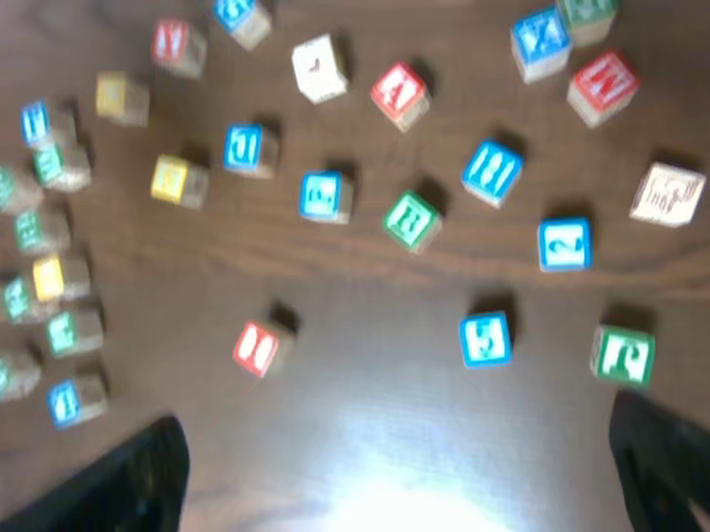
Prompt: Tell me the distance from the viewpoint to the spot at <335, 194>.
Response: Around 352 mm.

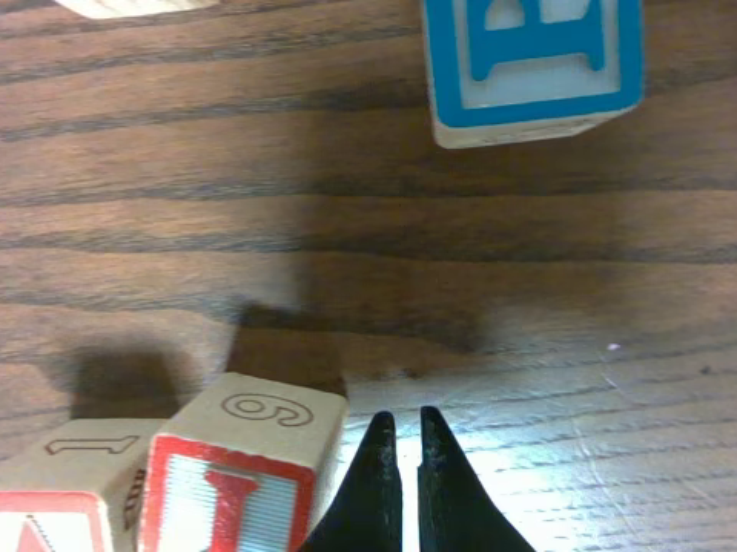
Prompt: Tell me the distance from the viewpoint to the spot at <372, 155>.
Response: Around 104 mm.

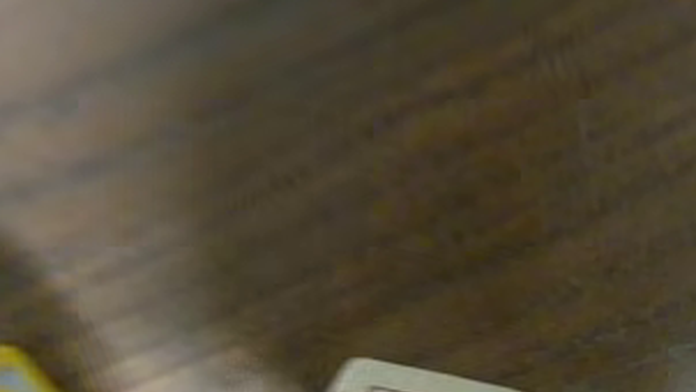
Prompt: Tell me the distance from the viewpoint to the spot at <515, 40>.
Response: Around 104 mm.

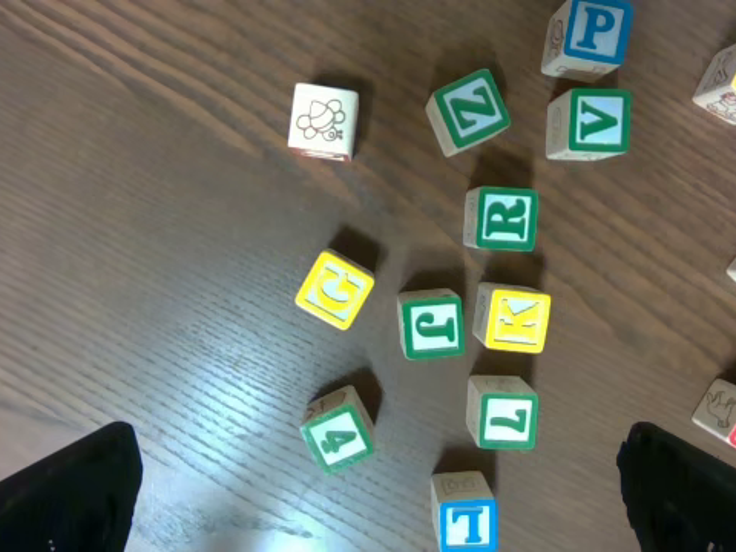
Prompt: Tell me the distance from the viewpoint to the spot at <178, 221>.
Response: Around 271 mm.

